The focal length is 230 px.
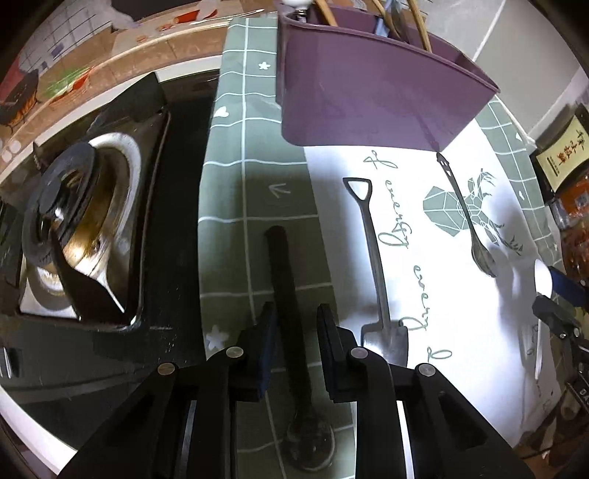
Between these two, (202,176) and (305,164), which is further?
(305,164)

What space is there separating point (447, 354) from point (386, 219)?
113 mm

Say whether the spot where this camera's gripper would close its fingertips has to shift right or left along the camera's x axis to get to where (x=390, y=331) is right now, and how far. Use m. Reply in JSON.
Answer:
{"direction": "right", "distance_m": 0.061}

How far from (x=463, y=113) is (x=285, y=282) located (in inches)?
8.20

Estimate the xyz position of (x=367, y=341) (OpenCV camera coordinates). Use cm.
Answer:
(4.5, 5.7, 12.7)

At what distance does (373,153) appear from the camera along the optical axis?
0.178m

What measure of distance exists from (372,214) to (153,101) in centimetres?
21.8

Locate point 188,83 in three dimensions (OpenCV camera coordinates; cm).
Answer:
(-12.7, -19.7, 19.3)

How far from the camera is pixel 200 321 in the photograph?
0.118 m

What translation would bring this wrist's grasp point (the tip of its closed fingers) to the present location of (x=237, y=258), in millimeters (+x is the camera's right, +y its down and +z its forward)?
(-34, -29, 2)

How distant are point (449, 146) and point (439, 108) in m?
0.094

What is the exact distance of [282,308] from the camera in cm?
12.8

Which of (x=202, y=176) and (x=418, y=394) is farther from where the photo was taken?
(x=202, y=176)

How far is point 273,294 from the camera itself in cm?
13.0

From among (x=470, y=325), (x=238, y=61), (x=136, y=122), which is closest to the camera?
(x=470, y=325)

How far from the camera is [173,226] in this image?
136 millimetres

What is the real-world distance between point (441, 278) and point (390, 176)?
0.302 feet

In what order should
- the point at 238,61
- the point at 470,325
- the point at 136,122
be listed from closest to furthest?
1. the point at 470,325
2. the point at 136,122
3. the point at 238,61

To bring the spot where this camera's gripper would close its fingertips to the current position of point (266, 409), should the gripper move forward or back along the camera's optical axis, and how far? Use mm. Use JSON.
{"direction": "back", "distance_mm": 25}

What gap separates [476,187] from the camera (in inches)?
7.24

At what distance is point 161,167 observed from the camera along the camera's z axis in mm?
150

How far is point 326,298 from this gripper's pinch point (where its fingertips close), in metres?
0.020

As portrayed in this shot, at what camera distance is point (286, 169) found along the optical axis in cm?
16.1

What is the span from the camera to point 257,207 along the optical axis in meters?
0.146

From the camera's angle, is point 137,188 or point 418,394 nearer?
point 418,394

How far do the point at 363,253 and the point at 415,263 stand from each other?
0.042 m

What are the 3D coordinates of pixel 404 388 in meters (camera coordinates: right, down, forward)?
(0.037, 0.048, 0.060)
